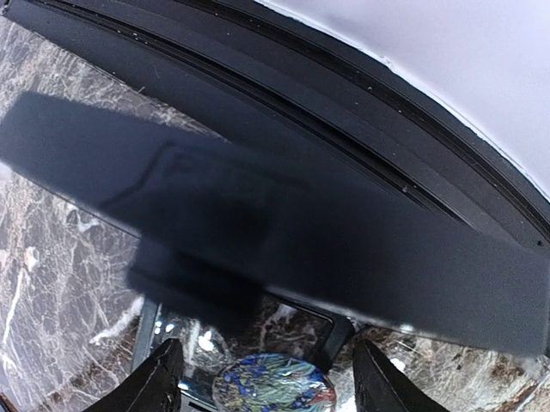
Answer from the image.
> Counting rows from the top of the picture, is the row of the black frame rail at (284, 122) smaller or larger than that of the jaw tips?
Smaller.
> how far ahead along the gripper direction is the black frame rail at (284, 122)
5.4 centimetres.
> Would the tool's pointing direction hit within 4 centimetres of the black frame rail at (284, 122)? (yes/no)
No.
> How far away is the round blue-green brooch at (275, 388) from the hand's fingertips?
1.2 centimetres.
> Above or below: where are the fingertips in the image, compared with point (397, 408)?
Above.
